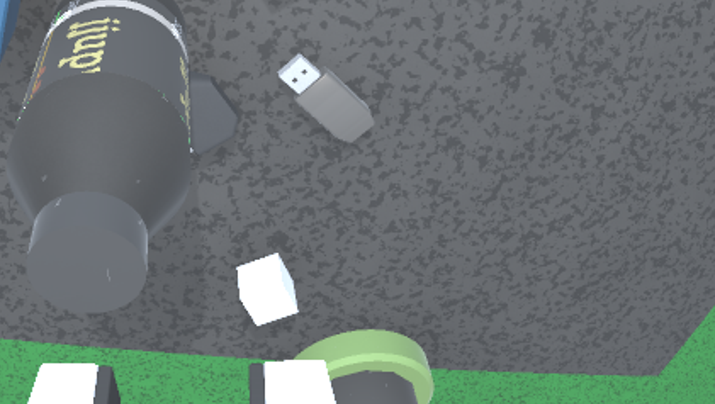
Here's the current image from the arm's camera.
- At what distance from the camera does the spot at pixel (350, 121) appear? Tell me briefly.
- Depth: 0.305 metres.
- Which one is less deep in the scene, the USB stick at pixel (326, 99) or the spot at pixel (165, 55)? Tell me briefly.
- The spot at pixel (165, 55), it seems.
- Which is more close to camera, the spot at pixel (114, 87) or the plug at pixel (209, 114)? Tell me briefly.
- The spot at pixel (114, 87) is closest.
